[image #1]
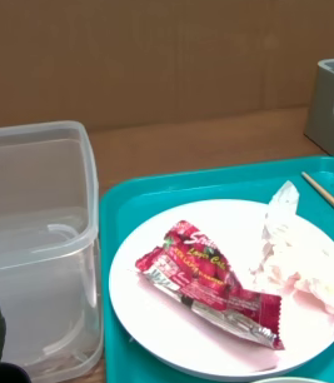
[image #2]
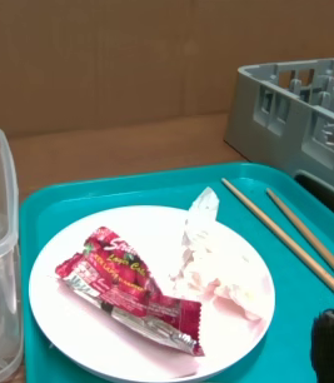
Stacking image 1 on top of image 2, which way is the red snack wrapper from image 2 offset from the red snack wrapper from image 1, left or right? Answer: Left.
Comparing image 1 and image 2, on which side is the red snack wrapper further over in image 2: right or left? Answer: Left.
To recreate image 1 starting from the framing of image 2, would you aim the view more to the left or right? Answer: Left.
